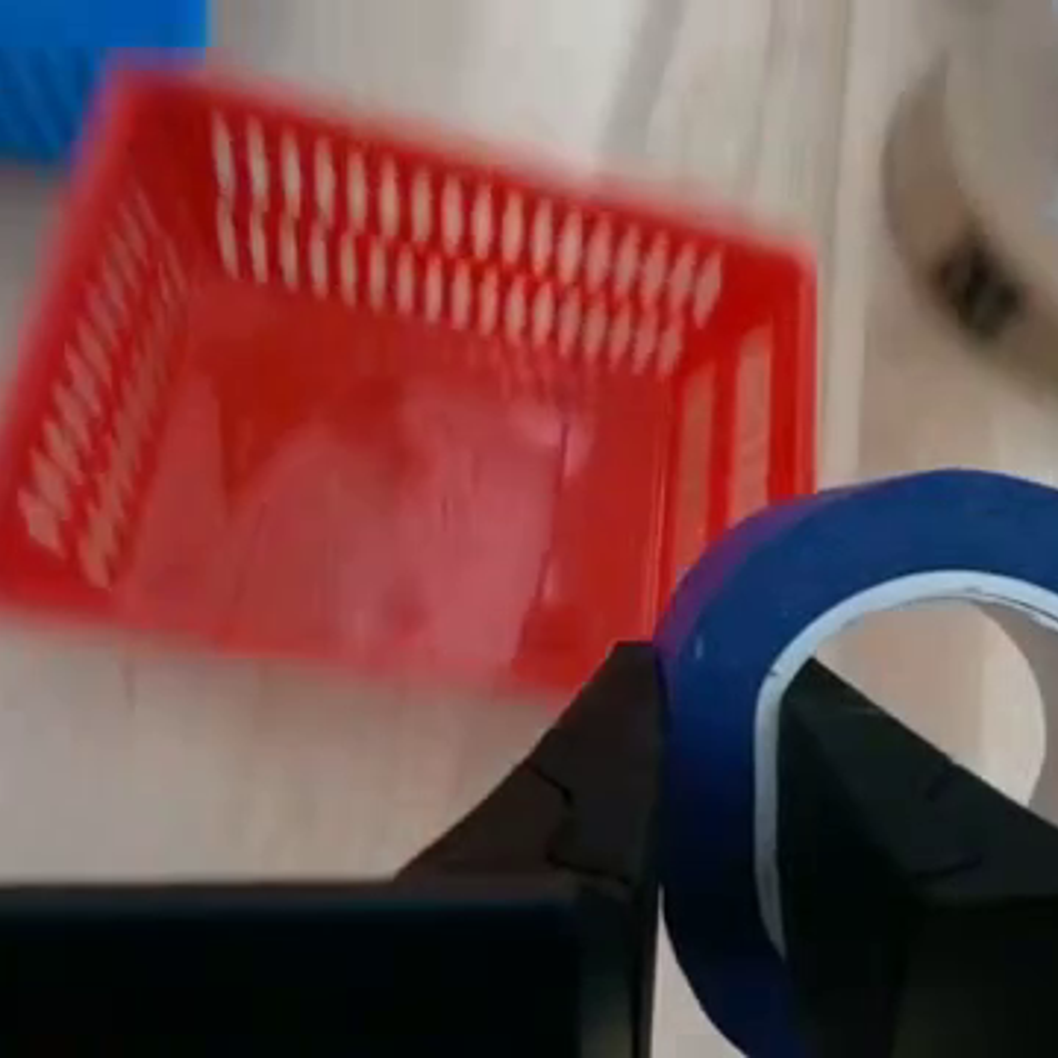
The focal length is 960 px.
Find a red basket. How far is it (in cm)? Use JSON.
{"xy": [409, 398], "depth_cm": 23.9}
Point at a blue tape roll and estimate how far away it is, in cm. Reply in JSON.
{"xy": [953, 533], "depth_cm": 9.7}
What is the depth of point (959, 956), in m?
0.055
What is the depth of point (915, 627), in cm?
26.6
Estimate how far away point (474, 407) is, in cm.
24.3
